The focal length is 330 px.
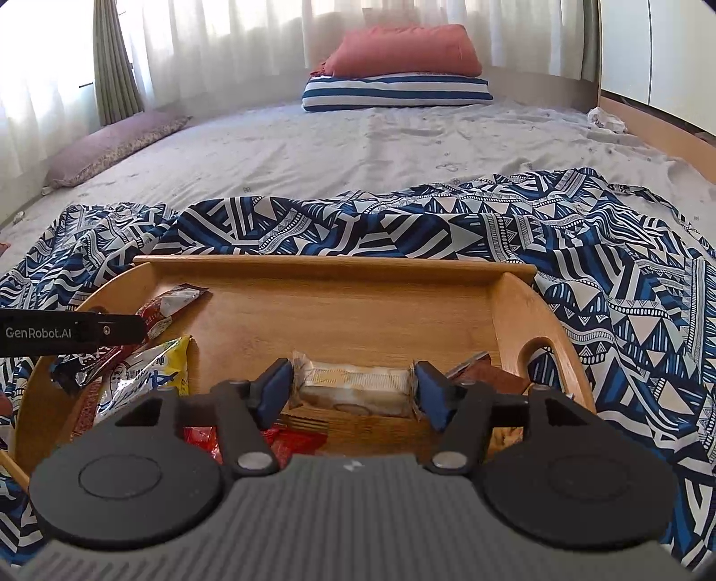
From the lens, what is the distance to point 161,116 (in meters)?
1.21

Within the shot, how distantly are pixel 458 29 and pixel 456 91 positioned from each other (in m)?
0.32

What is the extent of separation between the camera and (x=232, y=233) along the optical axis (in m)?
0.34

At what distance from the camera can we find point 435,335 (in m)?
0.21

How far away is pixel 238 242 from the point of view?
337mm

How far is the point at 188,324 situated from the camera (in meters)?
0.24

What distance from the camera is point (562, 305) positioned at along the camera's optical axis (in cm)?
21.8

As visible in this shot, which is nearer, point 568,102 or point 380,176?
point 380,176

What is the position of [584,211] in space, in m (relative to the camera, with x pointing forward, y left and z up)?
(0.348, -0.297, 0.095)

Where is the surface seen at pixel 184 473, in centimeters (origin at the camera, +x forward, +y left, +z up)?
(4.8, 3.0, -3.4)

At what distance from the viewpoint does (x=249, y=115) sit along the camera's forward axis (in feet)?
3.64

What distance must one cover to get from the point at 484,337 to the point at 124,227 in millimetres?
498

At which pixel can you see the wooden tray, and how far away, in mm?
(339, 272), 258 mm

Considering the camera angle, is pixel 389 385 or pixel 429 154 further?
pixel 429 154

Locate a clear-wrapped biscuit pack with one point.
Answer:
[355, 385]

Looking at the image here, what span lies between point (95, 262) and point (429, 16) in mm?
1453

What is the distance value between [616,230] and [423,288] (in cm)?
27.8

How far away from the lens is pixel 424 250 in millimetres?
301

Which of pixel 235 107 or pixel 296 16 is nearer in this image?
pixel 296 16
